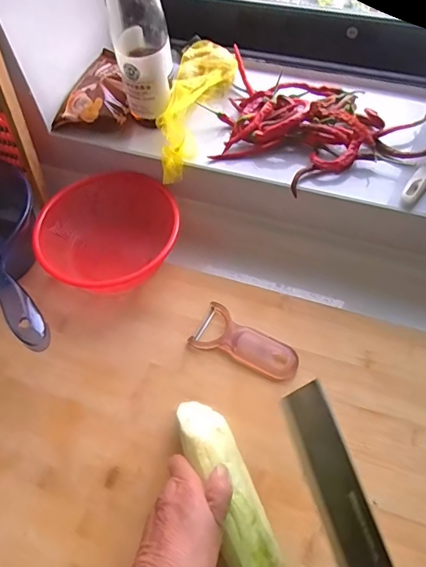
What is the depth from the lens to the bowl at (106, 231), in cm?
56.3
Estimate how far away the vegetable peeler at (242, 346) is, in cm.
50.5
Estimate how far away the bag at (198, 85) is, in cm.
57.2
